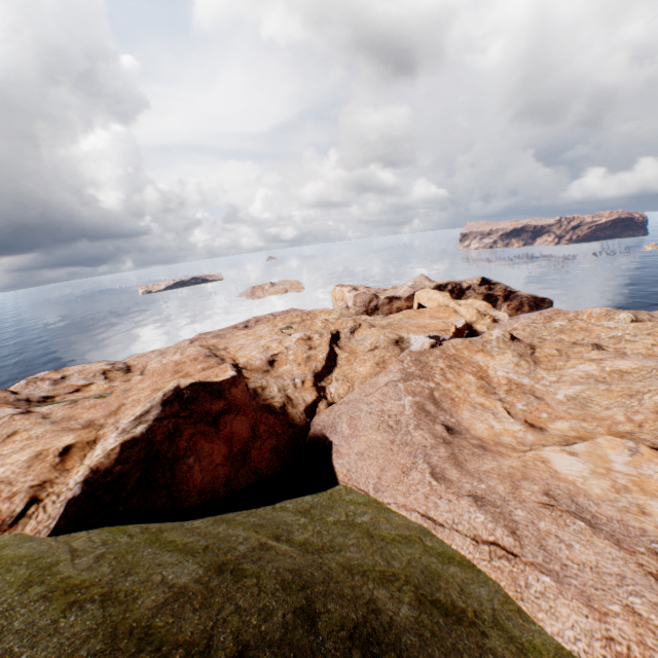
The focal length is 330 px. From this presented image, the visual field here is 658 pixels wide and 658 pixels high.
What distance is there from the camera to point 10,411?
68.4ft

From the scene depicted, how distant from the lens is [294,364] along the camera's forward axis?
137 ft

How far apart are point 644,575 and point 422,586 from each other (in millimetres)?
8425

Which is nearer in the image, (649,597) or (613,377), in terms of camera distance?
(649,597)

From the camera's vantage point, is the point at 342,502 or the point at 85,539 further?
the point at 342,502

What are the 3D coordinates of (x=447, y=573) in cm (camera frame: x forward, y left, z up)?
(1410, -509, -1047)

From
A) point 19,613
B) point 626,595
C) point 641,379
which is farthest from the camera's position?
point 641,379

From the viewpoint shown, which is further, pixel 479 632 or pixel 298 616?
pixel 479 632

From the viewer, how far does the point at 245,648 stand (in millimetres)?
7965

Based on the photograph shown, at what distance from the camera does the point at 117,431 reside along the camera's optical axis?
1650cm

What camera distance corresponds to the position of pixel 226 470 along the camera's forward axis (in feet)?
66.8

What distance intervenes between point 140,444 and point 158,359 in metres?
31.4

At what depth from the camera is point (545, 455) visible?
19.9 metres

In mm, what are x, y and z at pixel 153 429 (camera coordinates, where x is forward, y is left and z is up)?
(17250, 9191, -5256)

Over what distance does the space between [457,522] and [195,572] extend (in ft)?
41.3

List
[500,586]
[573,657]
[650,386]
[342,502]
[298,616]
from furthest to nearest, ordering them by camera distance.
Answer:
[650,386] > [342,502] > [500,586] > [573,657] > [298,616]

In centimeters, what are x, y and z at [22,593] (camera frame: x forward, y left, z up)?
(780, 728, -628)

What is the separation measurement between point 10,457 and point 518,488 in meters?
25.1

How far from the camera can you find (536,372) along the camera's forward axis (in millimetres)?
32594

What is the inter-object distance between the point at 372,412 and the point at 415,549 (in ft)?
46.0

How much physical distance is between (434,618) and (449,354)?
1098 inches

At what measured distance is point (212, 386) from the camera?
22.5 m

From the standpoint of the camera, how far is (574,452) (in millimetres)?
19828
